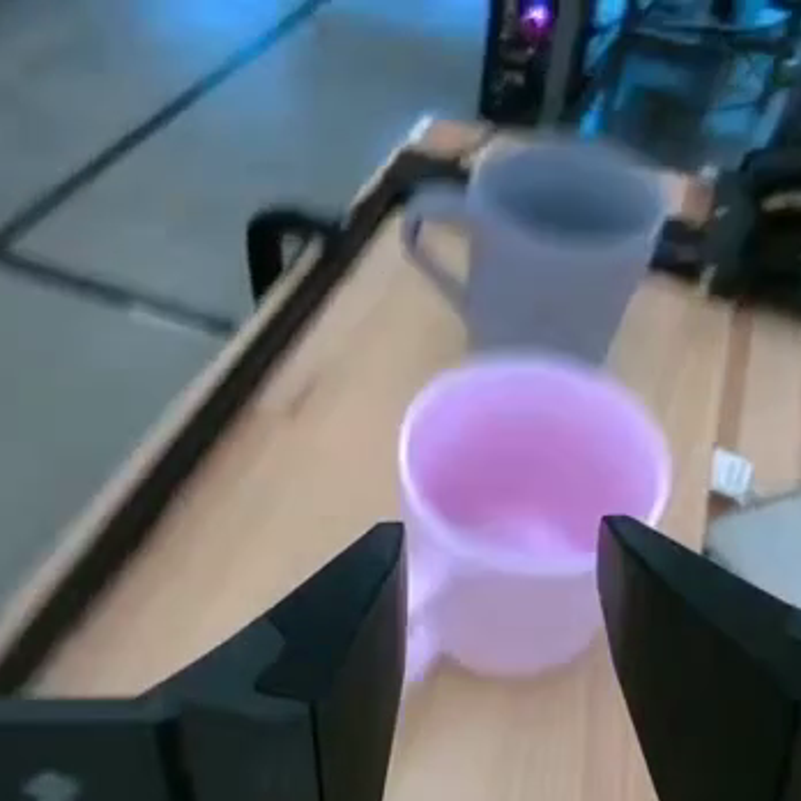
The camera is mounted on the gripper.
If a person looks straight into the lens, is the grey mug located at (558, 208) on their left side relative to the handle located at (436, 206)?

yes

Where should a robot be, left or right of the grey mug located at (558, 208), to pull it away from the side edge of the picture it's nearest?

left

